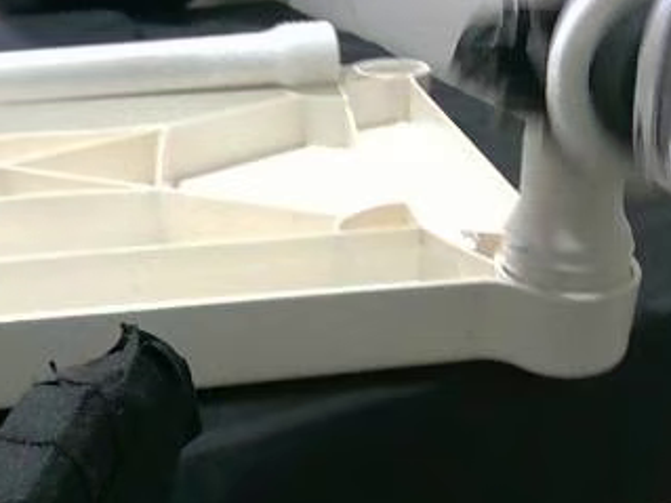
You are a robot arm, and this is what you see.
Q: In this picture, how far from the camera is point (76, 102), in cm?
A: 51.7 cm
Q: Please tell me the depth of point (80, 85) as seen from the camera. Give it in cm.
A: 51.9 cm
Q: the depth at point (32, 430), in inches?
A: 3.0 in
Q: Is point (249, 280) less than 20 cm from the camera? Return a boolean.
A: False
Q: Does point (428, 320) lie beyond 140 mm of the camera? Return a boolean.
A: True
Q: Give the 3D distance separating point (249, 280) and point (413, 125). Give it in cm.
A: 25.8 cm
